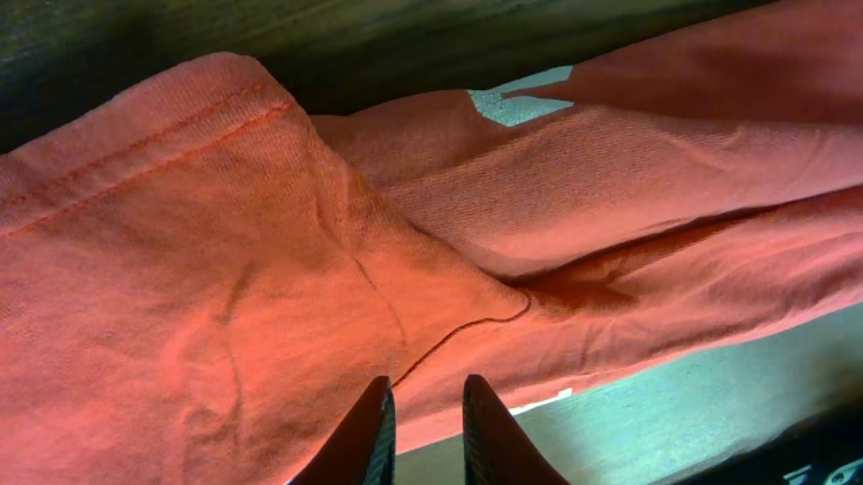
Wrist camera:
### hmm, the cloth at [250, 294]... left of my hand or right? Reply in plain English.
Left, that's it.

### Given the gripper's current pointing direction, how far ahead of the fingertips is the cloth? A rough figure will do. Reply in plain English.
32 millimetres in the pointing direction.

